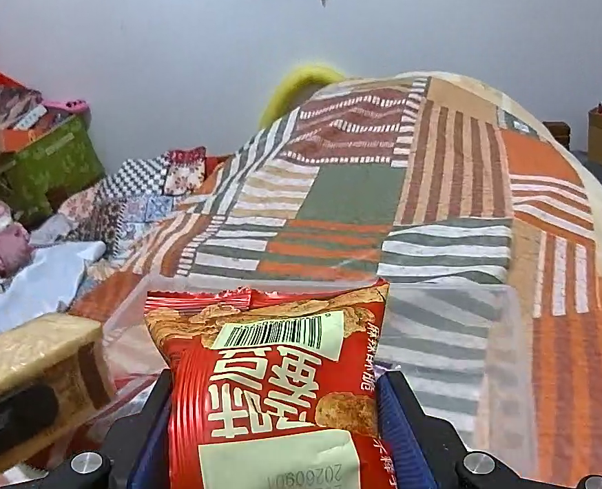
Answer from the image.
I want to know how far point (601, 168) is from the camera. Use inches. approx. 45.5 in
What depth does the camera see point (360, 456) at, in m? approx. 0.082 m
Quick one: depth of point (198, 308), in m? approx. 0.129 m
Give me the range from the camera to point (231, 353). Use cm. approx. 10.0 cm
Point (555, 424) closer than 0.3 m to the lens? yes
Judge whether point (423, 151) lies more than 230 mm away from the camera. yes
